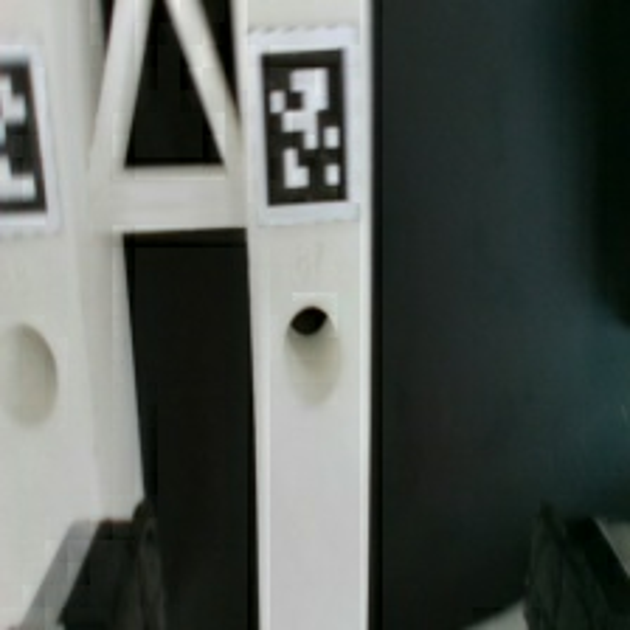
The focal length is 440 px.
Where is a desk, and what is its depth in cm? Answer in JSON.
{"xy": [479, 282], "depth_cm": 14.6}
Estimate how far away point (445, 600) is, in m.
0.166
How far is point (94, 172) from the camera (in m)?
0.111
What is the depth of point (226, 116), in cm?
11.1
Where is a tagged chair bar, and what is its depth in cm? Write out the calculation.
Location: (305, 423)
Edge pixels: (257, 314), (369, 314)
Span in pixels = 369 - 257 = 112 px
Real span: about 2.9 cm
Depth = focal length * real span / span in pixels = 440 * 2.9 / 112 = 11.4 cm
